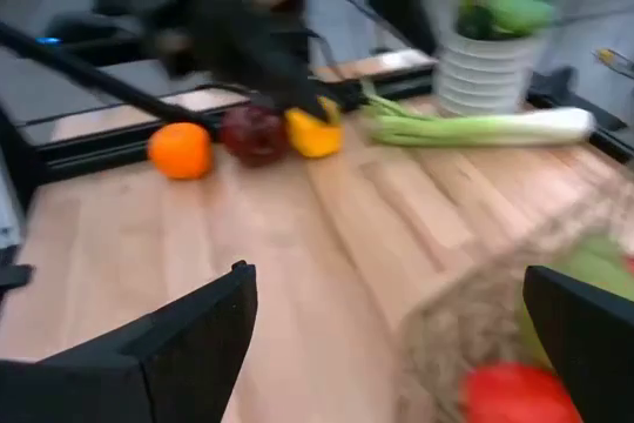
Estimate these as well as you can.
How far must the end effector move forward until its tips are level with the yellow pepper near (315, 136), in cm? The yellow pepper near (315, 136) is 40.7 centimetres ahead.
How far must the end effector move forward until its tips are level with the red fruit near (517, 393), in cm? The red fruit near (517, 393) is 7.3 centimetres ahead.
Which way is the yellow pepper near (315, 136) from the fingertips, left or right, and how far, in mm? Probably 72 millimetres to the left.
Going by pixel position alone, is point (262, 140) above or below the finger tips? Point (262, 140) appears above the finger tips in the image.
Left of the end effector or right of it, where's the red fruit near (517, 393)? Right, judging by the image.
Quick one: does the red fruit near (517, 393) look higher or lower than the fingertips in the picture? The red fruit near (517, 393) is lower in the picture.
